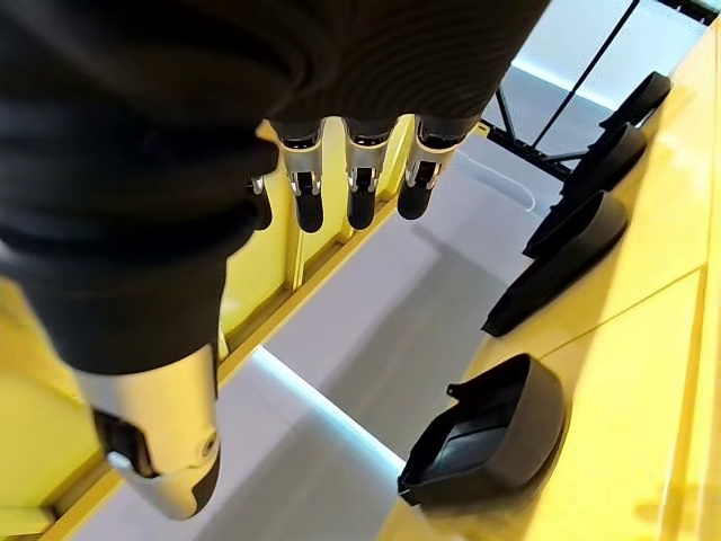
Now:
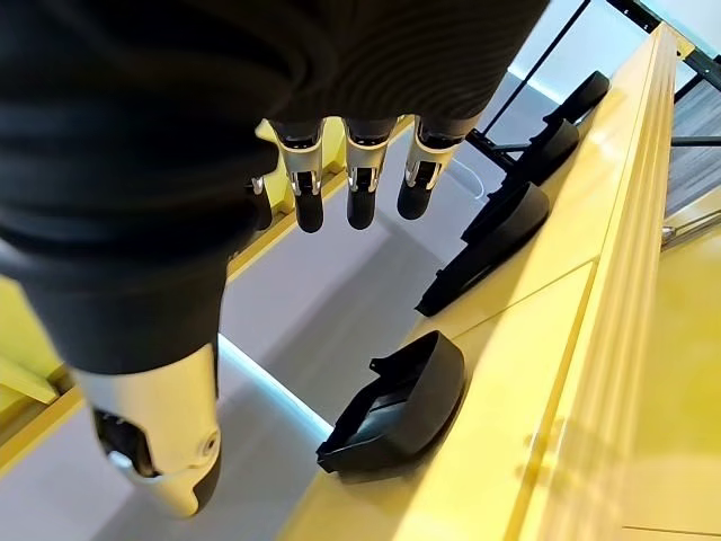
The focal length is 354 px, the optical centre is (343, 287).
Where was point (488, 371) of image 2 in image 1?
[591, 394]
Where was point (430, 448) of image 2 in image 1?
[535, 480]
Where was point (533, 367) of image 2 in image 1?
[650, 389]
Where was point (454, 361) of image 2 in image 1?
[551, 385]
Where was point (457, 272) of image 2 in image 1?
[530, 289]
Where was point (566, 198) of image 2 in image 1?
[646, 205]
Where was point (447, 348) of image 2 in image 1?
[541, 372]
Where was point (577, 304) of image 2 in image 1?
[691, 318]
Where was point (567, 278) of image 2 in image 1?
[671, 290]
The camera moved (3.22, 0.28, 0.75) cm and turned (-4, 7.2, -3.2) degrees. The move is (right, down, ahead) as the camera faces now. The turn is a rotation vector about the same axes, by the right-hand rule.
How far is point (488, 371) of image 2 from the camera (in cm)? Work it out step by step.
Same point in image 1: (591, 394)
Lens distortion: small
With the camera's turn undone = (591, 394) rotated by (4, -7.2, 3.2) degrees = (521, 372)
Shift in x = 521 - 488 = 33 px
Pixels from centre = 521 - 343 = 178 px
Depth = (focal length * move right - pixels from centre * move ahead) / shift = (354 * 3.22 - 178 * 0.75) / 33 = (1139.88 - 133.5) / 33 = 1006.38 / 33 = 30.5 cm
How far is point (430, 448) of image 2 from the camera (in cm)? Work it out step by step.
Same point in image 1: (535, 480)
Lens distortion: small
With the camera's turn undone = (535, 480) rotated by (4, -7.2, 3.2) degrees = (466, 448)
Shift in x = 466 - 430 = 36 px
Pixels from centre = 466 - 343 = 123 px
Depth = (focal length * move right - pixels from centre * move ahead) / shift = (354 * 3.22 - 123 * 0.75) / 36 = (1139.88 - 92.25) / 36 = 1047.63 / 36 = 29.1 cm
